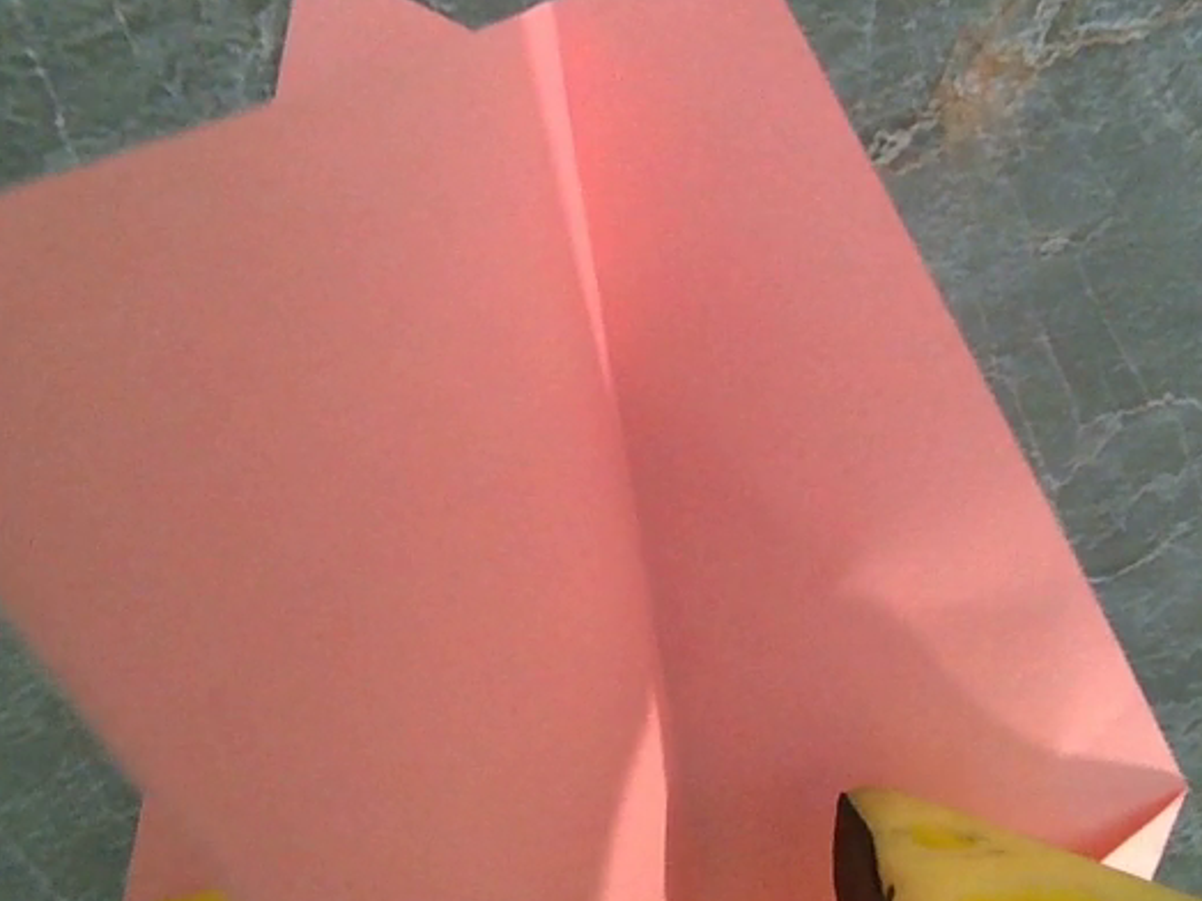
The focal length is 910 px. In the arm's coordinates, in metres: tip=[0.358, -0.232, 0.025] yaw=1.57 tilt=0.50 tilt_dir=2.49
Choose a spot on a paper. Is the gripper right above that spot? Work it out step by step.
Paper: at (486, 463)
Going straight down, the gripper lands at: (666, 817)
Error right in the image ≈ -0.019 m
Error up in the image ≈ 0.040 m
Image right, in the arm's axes = (cos(yaw), sin(yaw)) = (cos(1.57), sin(1.57)) = (0.001, 1.000)
Image up, in the arm's axes = (-sin(yaw), cos(yaw)) = (-1.000, 0.001)
Move = error right × image right + error up × image up = -0.019 × (0.001, 1.000) + 0.040 × (-1.000, 0.001) = (-0.040, -0.019) m
New position = tip + move = (0.358, -0.232) + (-0.040, -0.019) = (0.318, -0.251) m
Length of the move = √((-0.040)² + (-0.019)²) = 0.044 m
Lined up (within 0.02 m)? 0.044 ≥ 0.02, so no
